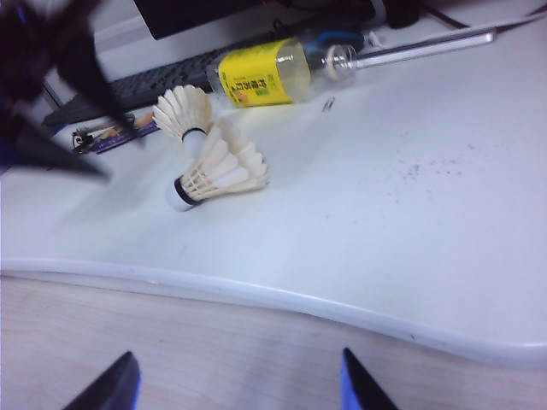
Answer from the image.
Q: In comparison with the bottle, is the shuttlecock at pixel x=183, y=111 positioned left or right in the photo?
A) left B) right
A: A
Q: Does the bottle measure narrower than 31 mm?
A) Yes B) No
A: B
Q: Relative to the shuttlecock at pixel x=183, y=111, where is the yellow label at pixel x=248, y=70 along the camera's left/right, up/down and forward/back axes?
A) left: 69 mm, up: 44 mm, forward: 0 mm B) left: 69 mm, down: 44 mm, forward: 0 mm C) right: 69 mm, down: 44 mm, forward: 0 mm D) right: 69 mm, up: 44 mm, forward: 0 mm
A: D
